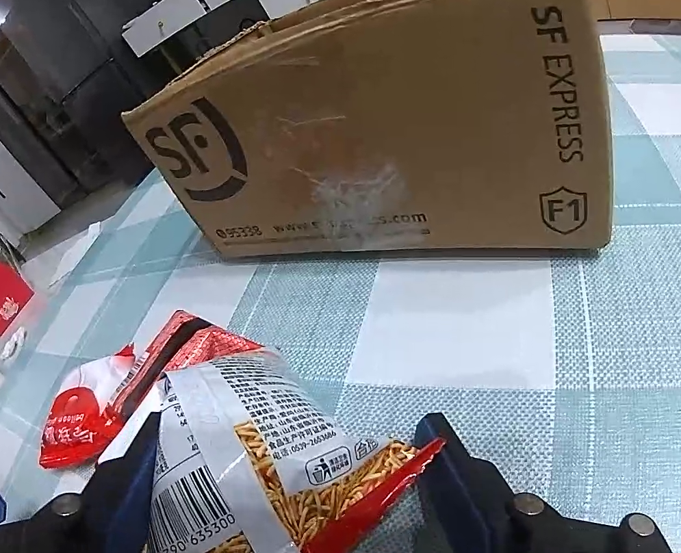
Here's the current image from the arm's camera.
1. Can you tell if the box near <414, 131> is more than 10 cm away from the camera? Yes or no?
yes
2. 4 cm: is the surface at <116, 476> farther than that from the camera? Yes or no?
yes
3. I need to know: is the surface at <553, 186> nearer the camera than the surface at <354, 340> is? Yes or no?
yes
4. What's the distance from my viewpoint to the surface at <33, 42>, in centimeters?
164.7
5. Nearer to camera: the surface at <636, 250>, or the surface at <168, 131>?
surface at <636, 250>
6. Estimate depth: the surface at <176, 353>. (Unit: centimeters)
16.7
